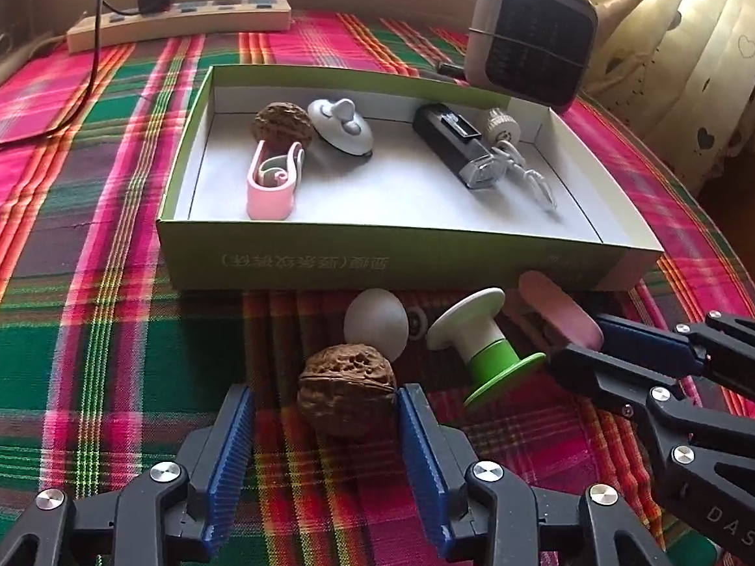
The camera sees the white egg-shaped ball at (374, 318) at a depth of 12.8 cm.
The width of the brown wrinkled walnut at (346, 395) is 2.8 cm.
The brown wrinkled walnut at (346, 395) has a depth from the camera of 11.2 cm.
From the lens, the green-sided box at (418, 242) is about 13.6 cm away.
